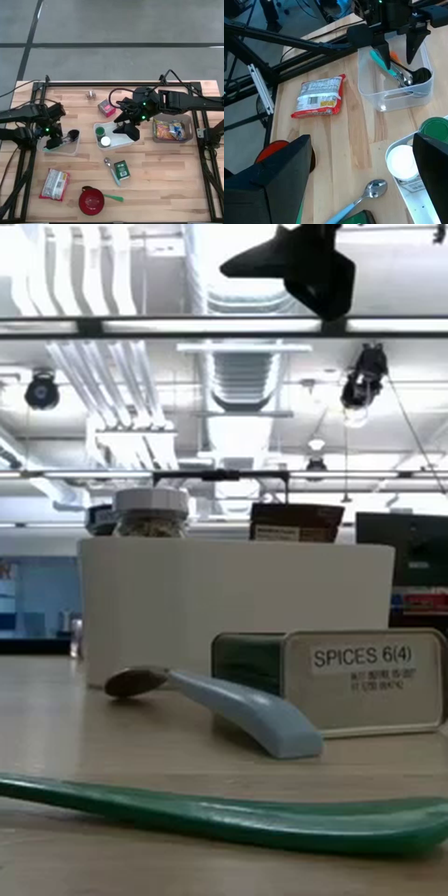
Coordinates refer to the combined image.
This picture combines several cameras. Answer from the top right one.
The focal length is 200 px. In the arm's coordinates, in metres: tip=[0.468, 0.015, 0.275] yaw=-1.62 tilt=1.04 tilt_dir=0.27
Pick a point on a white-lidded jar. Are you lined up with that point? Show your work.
White-lidded jar: at (404, 161)
Spot straight below the gripper: (436, 212)
Offset right in the image ~ -0.015 m
Offset up in the image ~ 0.046 m
Image right, in the arm's axes = (cos(yaw), sin(yaw)) = (cos(-1.62), sin(-1.62)) = (-0.049, -0.999)
Image up, in the arm's axes = (-sin(yaw), cos(yaw)) = (0.999, -0.049)
Move = offset right * image right + offset up * image up = -0.015 * (-0.049, -0.999) + 0.046 * (0.999, -0.049) = (0.047, 0.013) m
Goal = tip + move = (0.468, 0.015) + (0.047, 0.013) = (0.515, 0.028) m
Length of the move = sqrt(0.047**2 + 0.013**2) = 0.049 m
Lined up (within 0.02 m)? 0.049 >= 0.02, so no
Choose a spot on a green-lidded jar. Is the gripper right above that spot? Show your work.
Green-lidded jar: at (436, 131)
Spot straight below the gripper: (436, 212)
Offset right in the image ~ 0.032 m
Offset up in the image ~ 0.079 m
Image right, in the arm's axes = (cos(yaw), sin(yaw)) = (cos(-1.62), sin(-1.62)) = (-0.049, -0.999)
Image up, in the arm's axes = (-sin(yaw), cos(yaw)) = (0.999, -0.049)
Move = offset right * image right + offset up * image up = 0.032 * (-0.049, -0.999) + 0.079 * (0.999, -0.049) = (0.077, -0.036) m
Goal = tip + move = (0.468, 0.015) + (0.077, -0.036) = (0.545, -0.021) m
Length of the move = sqrt(0.077**2 + (-0.036)**2) = 0.085 m
Lined up (within 0.02 m)? 0.085 >= 0.02, so no
